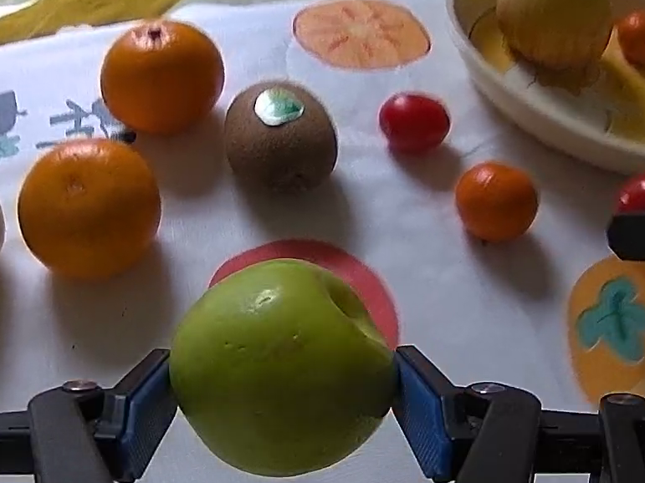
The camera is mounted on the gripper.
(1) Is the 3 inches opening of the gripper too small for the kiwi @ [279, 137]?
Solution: no
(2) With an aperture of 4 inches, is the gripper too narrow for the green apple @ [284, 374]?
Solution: no
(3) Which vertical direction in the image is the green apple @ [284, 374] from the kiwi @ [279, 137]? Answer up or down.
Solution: down
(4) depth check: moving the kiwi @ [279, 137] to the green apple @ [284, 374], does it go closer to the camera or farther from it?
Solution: closer
